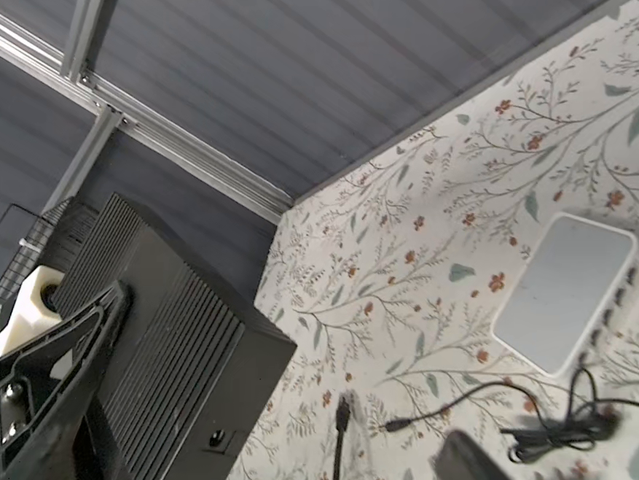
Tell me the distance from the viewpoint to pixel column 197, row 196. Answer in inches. 35.7 in
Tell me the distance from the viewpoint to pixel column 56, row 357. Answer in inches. 8.9 in
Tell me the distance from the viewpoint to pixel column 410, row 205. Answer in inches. 24.0 in
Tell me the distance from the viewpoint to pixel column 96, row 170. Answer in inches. 31.8 in
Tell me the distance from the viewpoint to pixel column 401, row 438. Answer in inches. 18.6 in
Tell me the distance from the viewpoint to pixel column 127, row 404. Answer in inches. 7.4 in
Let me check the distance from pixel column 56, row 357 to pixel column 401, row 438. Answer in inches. 13.0 in
